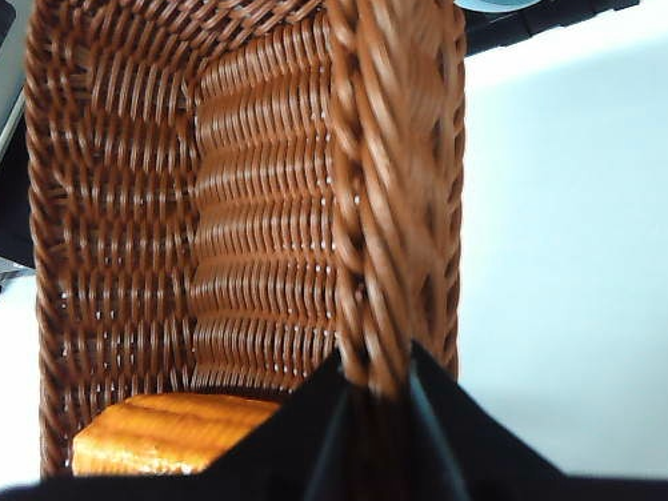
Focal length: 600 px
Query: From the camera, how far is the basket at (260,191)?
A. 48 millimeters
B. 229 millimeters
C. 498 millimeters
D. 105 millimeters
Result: B.
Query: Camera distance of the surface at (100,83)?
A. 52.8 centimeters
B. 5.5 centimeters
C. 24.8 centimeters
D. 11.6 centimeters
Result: C.
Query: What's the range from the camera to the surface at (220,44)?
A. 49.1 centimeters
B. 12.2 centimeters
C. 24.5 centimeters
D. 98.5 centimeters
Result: C.
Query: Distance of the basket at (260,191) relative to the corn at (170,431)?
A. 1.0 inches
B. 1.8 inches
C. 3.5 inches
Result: C.
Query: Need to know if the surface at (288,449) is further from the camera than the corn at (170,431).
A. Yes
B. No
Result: B.
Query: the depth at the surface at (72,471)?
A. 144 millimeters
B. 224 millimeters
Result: B.
